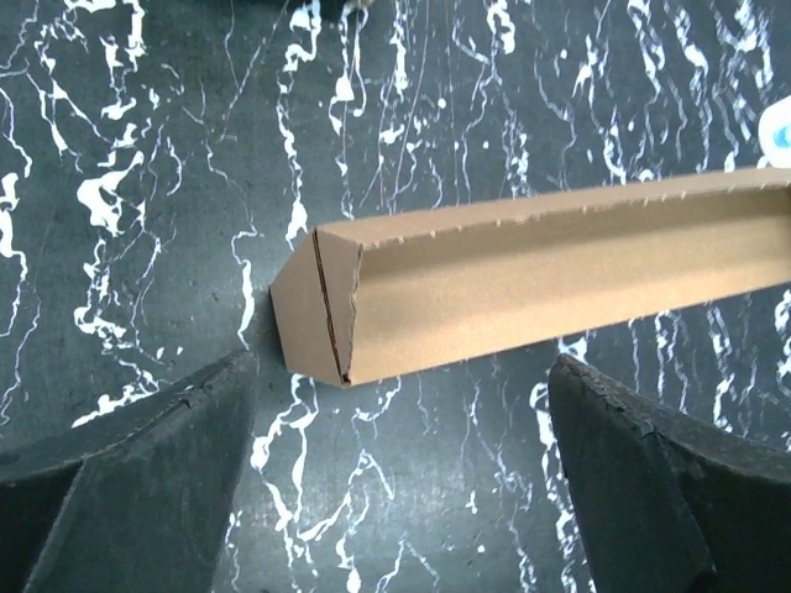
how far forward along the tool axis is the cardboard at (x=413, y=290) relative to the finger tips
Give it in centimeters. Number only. 6.1
